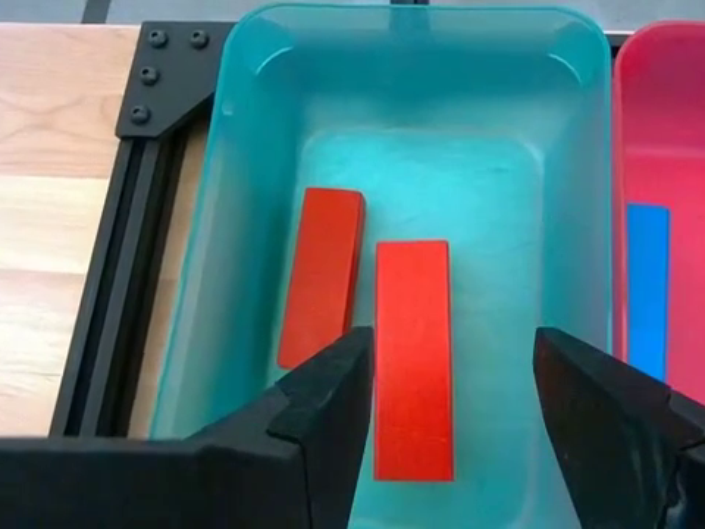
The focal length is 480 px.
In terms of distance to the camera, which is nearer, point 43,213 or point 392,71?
point 392,71

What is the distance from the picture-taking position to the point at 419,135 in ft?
0.715

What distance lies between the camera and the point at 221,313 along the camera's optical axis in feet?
0.559

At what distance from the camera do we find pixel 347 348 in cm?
9.3

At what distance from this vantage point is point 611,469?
0.222 feet

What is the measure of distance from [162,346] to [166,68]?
12.6 centimetres

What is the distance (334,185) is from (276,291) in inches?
2.15

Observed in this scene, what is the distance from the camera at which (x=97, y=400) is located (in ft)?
0.656

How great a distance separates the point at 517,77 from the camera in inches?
7.08

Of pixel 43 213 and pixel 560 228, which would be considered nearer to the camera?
pixel 560 228

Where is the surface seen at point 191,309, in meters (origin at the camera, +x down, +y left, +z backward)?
(0.014, 0.050, -0.153)

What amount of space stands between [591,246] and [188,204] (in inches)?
6.99

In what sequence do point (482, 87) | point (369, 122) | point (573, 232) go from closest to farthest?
point (573, 232) < point (482, 87) < point (369, 122)

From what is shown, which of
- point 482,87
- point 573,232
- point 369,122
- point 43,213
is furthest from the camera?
point 43,213

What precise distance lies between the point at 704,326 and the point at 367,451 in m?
0.144

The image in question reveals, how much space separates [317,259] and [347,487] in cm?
12.2

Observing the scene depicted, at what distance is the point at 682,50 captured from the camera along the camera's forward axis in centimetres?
14.8

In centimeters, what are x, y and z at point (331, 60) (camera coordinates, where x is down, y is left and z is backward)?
(-8.1, 0.8, -19.1)

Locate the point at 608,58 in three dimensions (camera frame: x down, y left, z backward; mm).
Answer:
(-66, -81, -144)

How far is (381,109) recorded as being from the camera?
0.704 ft

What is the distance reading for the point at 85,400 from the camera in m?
0.205

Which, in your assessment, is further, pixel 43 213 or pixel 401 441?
pixel 43 213

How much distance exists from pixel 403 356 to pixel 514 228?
0.248 ft
